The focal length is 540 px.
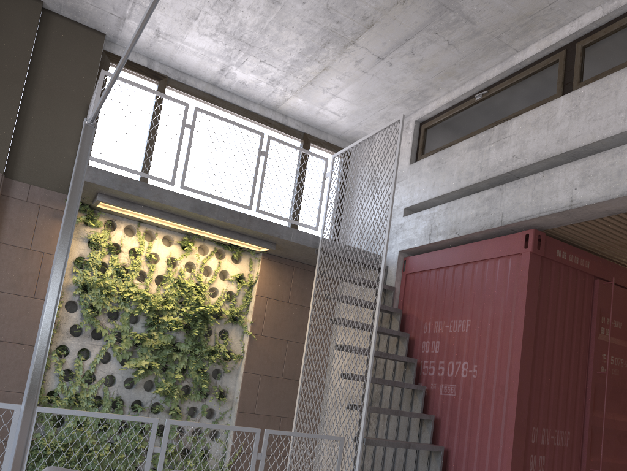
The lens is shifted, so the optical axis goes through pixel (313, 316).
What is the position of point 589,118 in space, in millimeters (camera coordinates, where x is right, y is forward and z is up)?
(2395, 4662, 1720)

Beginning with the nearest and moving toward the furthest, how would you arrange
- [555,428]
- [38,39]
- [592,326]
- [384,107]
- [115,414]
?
1. [115,414]
2. [555,428]
3. [592,326]
4. [38,39]
5. [384,107]

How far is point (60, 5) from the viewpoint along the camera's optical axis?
19.2 ft

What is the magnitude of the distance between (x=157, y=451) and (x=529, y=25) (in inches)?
203

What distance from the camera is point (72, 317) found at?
6037mm

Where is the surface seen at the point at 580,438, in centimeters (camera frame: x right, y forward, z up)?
(266, 534, -121)

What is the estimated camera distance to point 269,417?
275 inches

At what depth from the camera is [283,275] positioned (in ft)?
23.6

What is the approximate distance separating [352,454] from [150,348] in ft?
9.18

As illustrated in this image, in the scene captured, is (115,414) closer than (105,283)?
Yes

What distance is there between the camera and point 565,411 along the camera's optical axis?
524 centimetres

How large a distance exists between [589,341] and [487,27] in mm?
3287

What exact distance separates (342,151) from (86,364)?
384 centimetres

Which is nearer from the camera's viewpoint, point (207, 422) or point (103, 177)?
point (103, 177)

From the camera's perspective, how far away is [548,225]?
5098 millimetres

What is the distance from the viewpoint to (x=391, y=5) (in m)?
5.16

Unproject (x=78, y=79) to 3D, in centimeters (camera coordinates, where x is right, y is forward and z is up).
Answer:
(-266, 608, 268)

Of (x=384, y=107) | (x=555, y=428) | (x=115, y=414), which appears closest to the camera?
(x=115, y=414)

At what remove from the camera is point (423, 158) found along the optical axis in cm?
673

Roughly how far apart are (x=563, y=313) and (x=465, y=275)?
1049 millimetres

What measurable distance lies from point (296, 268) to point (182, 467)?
2.93 meters

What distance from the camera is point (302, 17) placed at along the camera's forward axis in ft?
18.0

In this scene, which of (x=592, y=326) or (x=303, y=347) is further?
(x=303, y=347)
